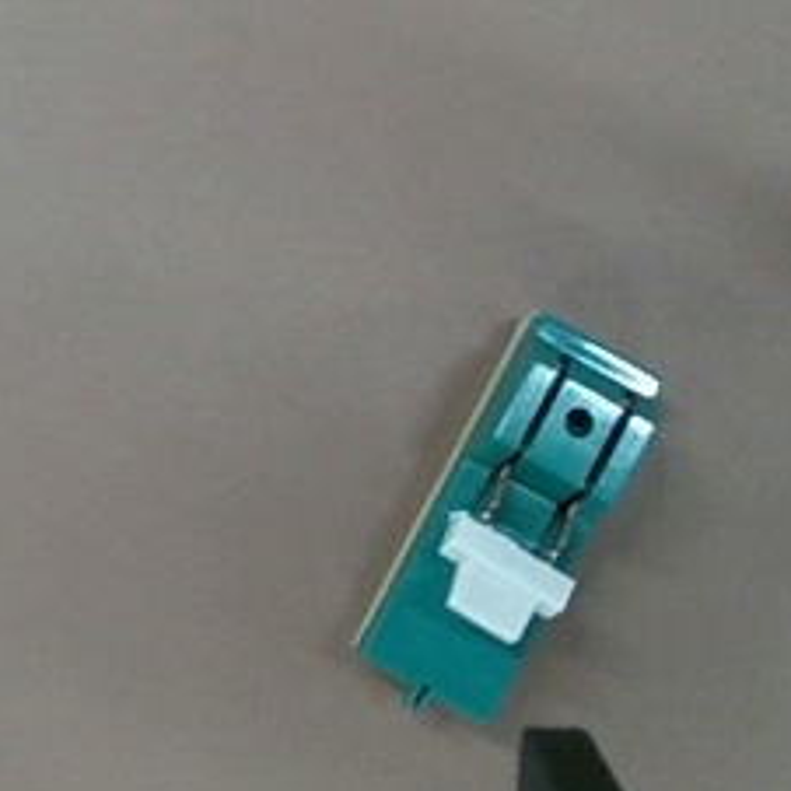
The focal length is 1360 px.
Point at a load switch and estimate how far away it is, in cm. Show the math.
Location: (516, 519)
Endpoints: (415, 705), (605, 343)
Size in pixels = √((605 − 415)² + (705 − 343)²) = 409 px
Real size ≈ 12.3 cm
Distance = focal length × real size / size in pixels = 1360 × 12.3 / 409 = 40.9 cm
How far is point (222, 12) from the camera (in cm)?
45.9
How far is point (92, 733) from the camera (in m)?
0.427
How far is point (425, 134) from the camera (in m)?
0.453
